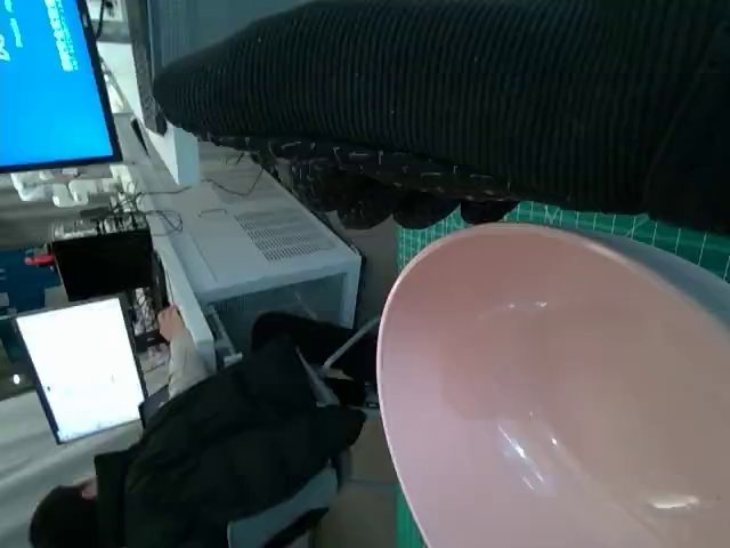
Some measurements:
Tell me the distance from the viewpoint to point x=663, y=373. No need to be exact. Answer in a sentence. It's about 12 centimetres away.
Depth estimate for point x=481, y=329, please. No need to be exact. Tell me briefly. 15 centimetres from the camera.
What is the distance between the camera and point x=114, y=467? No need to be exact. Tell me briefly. Around 90 centimetres.
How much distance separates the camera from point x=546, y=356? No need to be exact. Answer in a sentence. It's roughly 15 centimetres from the lens.
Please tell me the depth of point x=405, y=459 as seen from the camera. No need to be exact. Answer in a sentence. I'd estimate 18 centimetres.
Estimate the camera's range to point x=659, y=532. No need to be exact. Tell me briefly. Looks like 13 centimetres.
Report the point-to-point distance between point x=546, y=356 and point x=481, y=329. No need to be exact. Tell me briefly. Looks like 2 centimetres.
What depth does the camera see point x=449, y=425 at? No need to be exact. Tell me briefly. Roughly 17 centimetres from the viewpoint.
